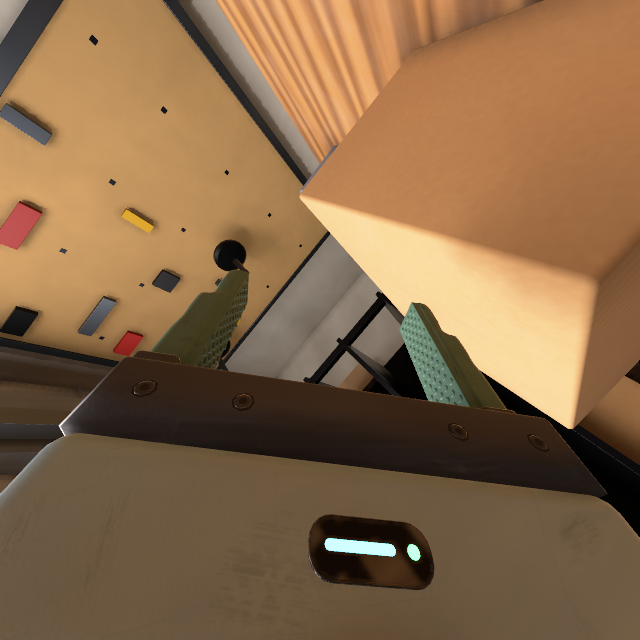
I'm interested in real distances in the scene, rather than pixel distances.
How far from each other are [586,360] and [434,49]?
33.7 cm

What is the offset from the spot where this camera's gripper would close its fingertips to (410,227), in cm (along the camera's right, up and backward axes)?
(6.0, 5.6, -3.8)

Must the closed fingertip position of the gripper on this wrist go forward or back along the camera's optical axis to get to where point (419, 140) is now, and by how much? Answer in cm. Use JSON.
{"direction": "forward", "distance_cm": 7.6}

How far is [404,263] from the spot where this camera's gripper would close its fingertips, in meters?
0.139

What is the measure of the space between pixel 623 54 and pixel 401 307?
1.173 ft

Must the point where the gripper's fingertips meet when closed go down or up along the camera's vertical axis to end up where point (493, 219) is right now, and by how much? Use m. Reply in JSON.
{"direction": "up", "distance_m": 0.047}

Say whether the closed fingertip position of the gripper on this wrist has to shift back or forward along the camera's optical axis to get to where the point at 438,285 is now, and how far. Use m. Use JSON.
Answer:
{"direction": "forward", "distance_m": 0.091}

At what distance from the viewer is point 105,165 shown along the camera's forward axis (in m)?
1.325

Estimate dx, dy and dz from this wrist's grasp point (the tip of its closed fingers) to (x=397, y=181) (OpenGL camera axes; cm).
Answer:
(6.0, 10.6, -7.0)

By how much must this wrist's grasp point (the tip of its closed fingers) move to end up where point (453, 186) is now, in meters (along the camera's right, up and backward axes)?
(0.086, 0.081, -0.030)

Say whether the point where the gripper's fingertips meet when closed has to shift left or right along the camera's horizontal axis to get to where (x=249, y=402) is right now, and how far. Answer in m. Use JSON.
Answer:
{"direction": "left", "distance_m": 0.020}

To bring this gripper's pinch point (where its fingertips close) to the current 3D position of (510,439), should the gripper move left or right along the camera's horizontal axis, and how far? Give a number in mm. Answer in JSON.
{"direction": "right", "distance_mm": 41}

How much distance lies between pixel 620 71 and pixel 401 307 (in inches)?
14.02

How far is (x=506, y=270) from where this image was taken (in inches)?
5.72

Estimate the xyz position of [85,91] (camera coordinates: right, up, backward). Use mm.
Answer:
(-1026, 1000, -1163)

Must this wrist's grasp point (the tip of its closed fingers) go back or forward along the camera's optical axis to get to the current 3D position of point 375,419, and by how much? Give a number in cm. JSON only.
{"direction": "back", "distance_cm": 9.1}

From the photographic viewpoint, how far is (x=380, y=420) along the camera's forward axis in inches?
2.41

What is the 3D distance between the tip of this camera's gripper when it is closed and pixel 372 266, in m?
0.234

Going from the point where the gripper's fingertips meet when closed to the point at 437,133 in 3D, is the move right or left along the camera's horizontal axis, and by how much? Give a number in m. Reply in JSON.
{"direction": "right", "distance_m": 0.091}

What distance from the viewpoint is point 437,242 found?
175mm
